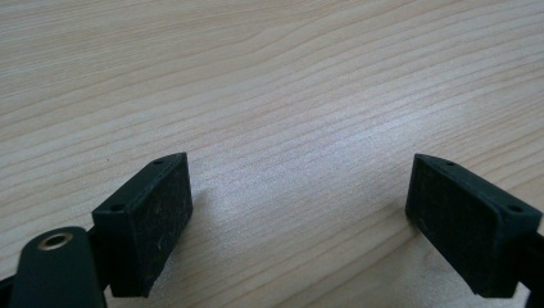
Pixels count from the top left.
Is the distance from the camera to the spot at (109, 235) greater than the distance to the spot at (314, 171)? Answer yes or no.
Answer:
no
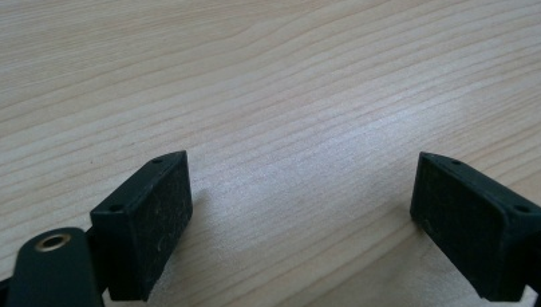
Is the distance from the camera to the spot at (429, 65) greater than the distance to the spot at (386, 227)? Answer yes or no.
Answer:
yes
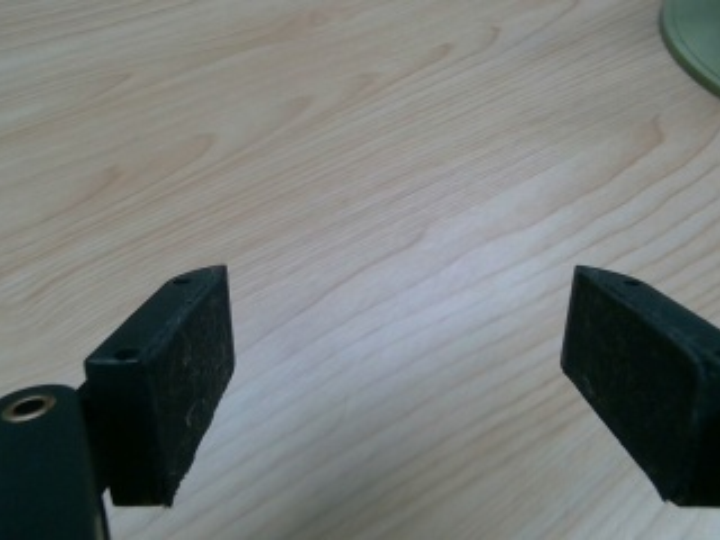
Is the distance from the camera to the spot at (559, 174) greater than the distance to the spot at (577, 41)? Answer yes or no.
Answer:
no
